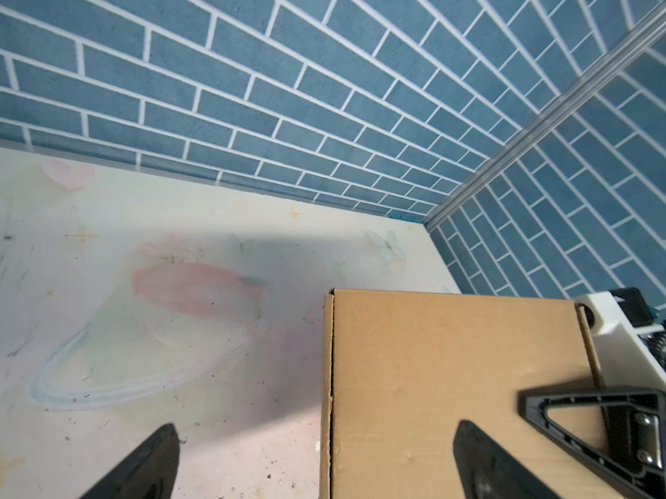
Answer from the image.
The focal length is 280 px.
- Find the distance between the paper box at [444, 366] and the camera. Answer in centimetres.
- about 20.5 centimetres
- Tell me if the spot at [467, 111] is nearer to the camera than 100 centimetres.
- yes
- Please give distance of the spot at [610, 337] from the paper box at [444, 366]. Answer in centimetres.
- about 14.3 centimetres
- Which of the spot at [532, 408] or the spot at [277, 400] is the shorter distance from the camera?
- the spot at [532, 408]
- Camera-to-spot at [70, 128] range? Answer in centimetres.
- about 36.7 centimetres
